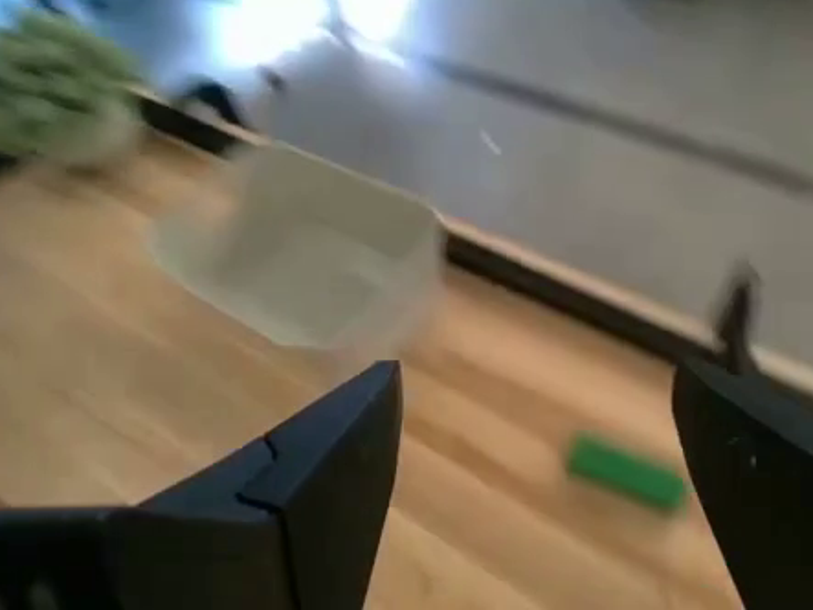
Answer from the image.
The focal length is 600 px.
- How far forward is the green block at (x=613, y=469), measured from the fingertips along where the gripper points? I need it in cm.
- About 22.0 cm.
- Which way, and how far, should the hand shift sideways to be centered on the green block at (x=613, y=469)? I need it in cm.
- Looks like 6.9 cm right.
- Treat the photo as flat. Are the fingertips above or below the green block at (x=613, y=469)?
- In the photo, the fingertips are above the green block at (x=613, y=469).
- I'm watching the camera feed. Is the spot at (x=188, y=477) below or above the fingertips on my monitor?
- In the picture, the spot at (x=188, y=477) is below the fingertips.
